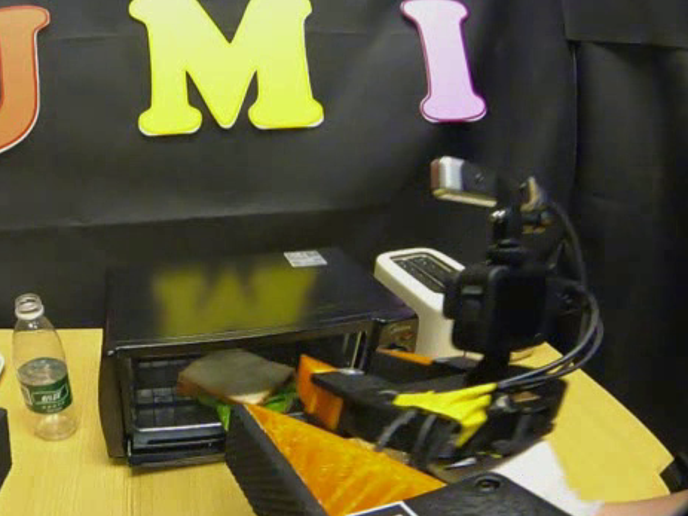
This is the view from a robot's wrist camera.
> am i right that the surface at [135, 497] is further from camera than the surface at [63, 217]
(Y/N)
N
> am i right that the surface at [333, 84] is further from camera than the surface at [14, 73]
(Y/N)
Y
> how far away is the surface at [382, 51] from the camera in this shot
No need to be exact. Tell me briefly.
The surface at [382, 51] has a depth from the camera of 864 mm.
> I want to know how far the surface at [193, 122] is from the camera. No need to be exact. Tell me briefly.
The surface at [193, 122] appears at a camera distance of 754 mm.
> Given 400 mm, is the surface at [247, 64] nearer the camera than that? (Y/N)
N
